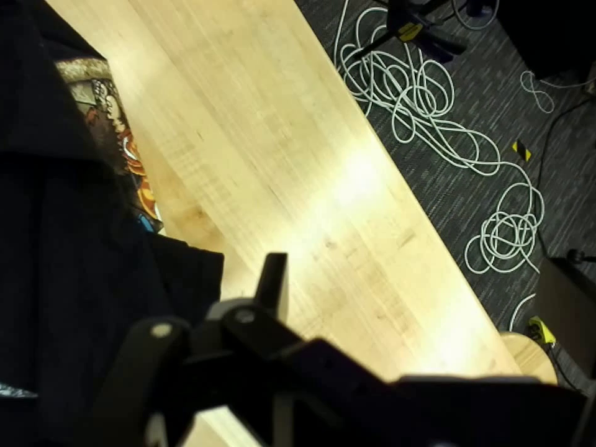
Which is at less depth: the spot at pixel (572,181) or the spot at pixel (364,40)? spot at pixel (364,40)
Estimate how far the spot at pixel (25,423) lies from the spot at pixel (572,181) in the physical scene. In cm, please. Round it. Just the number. 229
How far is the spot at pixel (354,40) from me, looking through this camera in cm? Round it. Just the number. 142
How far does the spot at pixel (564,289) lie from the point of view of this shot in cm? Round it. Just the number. 14
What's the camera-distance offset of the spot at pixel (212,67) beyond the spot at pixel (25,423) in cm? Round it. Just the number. 7
